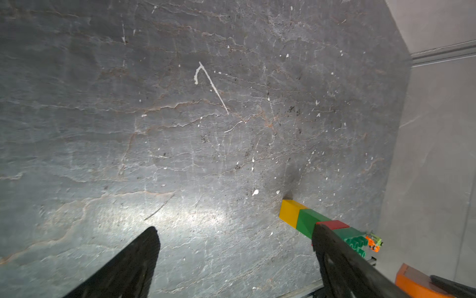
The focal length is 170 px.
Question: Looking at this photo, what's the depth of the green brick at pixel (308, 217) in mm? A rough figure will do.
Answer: 259 millimetres

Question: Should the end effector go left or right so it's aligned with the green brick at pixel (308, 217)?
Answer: Right

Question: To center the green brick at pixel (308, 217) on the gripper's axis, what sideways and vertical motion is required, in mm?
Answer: Right by 110 millimetres, then down by 126 millimetres

